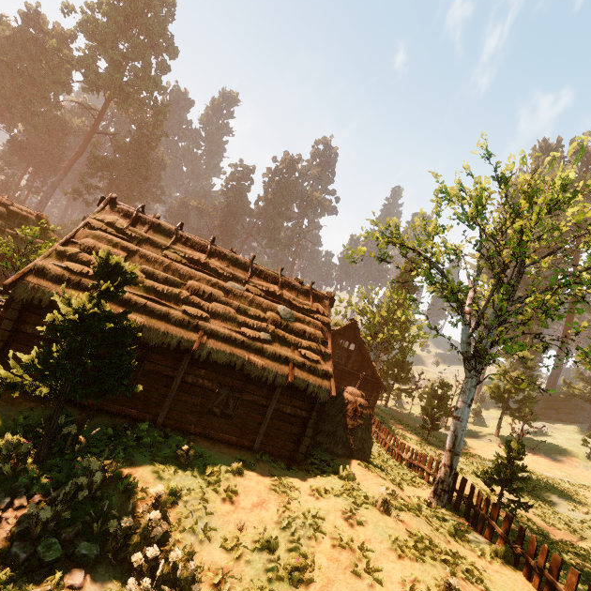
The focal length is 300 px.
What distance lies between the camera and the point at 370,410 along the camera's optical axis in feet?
50.2

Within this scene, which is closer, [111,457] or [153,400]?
[111,457]

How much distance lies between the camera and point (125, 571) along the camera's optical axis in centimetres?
689

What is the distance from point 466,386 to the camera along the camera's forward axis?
43.2 feet

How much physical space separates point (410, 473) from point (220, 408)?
1047 centimetres

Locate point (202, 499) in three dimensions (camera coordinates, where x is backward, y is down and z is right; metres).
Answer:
(-9.11, 6.17, -2.83)

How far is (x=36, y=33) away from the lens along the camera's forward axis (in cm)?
5095

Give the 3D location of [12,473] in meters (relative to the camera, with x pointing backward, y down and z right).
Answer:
(-7.82, 4.61, -7.35)

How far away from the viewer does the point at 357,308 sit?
3611cm

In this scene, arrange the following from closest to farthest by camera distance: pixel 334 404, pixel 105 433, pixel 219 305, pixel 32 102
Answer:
pixel 105 433, pixel 219 305, pixel 334 404, pixel 32 102

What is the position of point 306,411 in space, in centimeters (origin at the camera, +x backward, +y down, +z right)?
(-1331, 512, 47)

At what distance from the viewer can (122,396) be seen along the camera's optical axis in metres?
11.2

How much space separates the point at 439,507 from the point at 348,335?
53.4 feet

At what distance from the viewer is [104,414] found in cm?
1098

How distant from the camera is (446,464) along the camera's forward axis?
12.8 meters

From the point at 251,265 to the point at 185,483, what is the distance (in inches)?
391

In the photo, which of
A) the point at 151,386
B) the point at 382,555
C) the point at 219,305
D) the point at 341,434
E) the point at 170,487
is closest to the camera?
the point at 382,555

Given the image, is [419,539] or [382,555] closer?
[382,555]

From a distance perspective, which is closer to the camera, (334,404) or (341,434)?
(341,434)

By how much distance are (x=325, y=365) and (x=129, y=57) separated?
216ft

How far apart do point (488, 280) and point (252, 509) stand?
271 ft

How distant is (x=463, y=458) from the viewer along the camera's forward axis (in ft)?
85.3

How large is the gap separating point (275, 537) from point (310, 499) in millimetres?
2020
